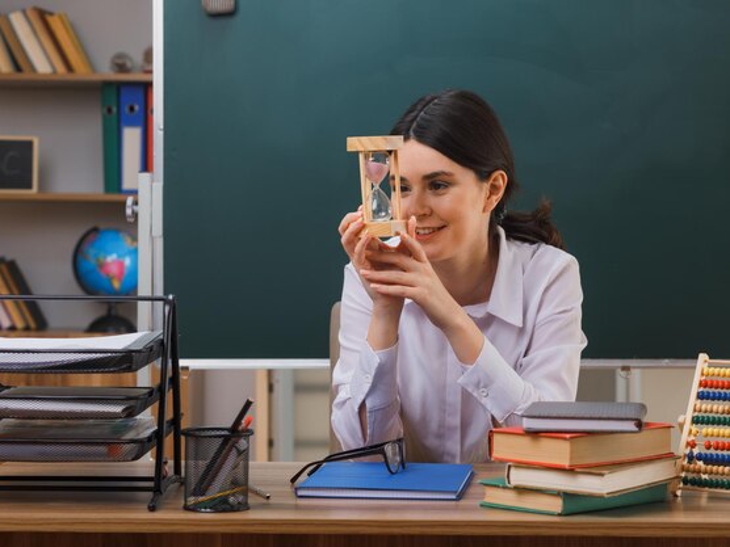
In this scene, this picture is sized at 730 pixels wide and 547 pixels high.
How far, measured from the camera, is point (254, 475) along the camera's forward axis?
1607mm

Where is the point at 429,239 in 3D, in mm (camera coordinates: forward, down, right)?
(2014, -63, 120)

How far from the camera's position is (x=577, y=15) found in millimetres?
2944

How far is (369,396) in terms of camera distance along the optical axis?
1928 millimetres

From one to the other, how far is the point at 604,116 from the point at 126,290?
7.16 ft

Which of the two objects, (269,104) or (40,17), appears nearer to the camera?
(269,104)

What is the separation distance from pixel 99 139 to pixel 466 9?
7.13ft

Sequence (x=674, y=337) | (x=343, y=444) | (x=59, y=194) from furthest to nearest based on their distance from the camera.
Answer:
(x=59, y=194)
(x=674, y=337)
(x=343, y=444)

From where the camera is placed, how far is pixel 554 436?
52.1 inches

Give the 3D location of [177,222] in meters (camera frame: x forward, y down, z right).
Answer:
(2.99, -0.14, -0.51)

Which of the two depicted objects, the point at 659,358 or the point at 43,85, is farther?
the point at 43,85

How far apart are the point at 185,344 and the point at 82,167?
1878 millimetres

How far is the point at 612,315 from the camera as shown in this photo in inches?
116

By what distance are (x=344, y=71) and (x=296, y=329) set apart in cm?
72

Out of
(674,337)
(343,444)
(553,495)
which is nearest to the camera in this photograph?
(553,495)

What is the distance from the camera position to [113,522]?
1.32m

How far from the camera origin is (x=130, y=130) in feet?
14.2

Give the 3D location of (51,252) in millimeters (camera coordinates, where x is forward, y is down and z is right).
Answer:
(4647, -89, -1326)

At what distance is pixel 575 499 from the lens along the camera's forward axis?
1.32 metres

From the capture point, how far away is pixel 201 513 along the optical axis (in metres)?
1.35

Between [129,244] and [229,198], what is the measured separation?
4.94ft

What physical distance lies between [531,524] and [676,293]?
181 centimetres
